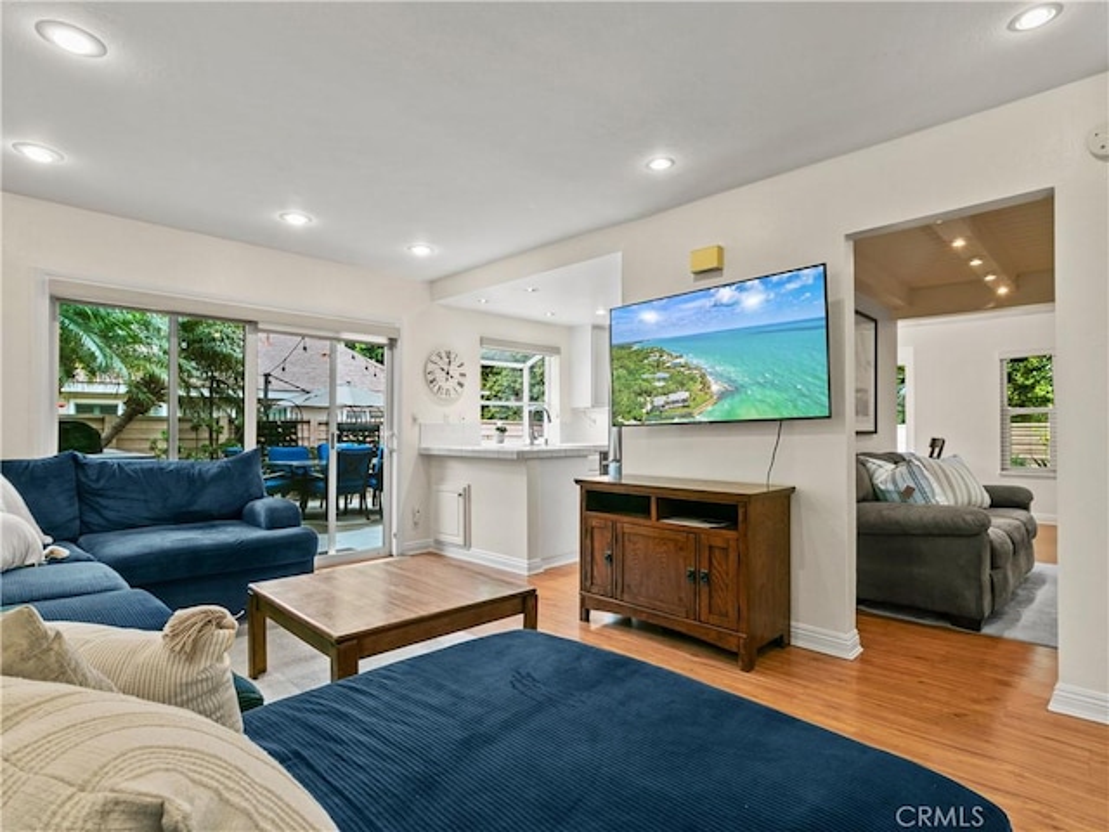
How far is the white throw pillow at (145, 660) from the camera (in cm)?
86.1
